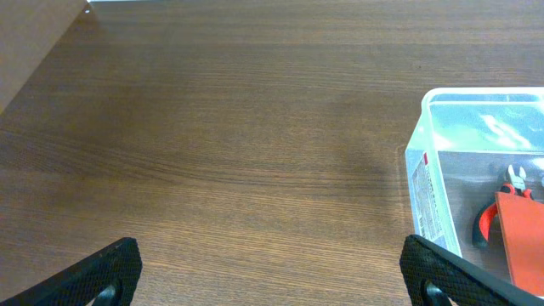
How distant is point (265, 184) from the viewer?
34.8 centimetres

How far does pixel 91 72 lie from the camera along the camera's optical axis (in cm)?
49.6

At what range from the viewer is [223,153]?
37.8 cm

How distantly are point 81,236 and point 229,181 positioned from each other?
0.193 meters

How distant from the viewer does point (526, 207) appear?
0.274m

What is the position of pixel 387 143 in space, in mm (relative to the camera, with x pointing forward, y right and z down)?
(359, 149, -14)

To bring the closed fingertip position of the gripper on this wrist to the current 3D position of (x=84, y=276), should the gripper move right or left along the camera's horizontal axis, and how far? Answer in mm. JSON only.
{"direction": "left", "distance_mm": 46}

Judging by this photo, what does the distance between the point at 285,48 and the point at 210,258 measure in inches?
13.94

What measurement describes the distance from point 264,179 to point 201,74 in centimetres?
22.8

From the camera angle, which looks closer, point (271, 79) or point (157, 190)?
point (157, 190)

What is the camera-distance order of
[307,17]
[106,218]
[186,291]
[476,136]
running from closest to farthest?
[186,291] < [476,136] < [106,218] < [307,17]

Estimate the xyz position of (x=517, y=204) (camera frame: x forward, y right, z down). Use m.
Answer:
(0.277, 0.248, 0.052)

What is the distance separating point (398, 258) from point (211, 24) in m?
0.502

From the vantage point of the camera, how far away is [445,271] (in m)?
0.072

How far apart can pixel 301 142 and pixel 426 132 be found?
15.9cm

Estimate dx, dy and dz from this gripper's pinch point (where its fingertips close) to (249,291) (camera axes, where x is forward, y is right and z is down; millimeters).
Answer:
(192, -23, 111)

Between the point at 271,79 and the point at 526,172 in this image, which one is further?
the point at 271,79

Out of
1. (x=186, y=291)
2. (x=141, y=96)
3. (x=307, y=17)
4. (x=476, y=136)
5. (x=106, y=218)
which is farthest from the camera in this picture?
(x=307, y=17)

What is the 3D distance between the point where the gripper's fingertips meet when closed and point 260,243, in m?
0.227

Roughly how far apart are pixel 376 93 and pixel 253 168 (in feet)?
0.692

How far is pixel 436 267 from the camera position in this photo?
7.6cm

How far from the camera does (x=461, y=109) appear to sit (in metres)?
0.278

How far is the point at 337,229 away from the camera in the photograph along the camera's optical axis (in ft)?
1.018

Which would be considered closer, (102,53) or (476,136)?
(476,136)

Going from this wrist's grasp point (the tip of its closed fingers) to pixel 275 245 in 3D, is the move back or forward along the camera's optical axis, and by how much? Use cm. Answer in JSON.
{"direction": "forward", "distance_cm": 21.3}

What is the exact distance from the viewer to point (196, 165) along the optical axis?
373mm

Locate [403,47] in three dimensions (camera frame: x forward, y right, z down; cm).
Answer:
(44.5, 21.2, -17.3)
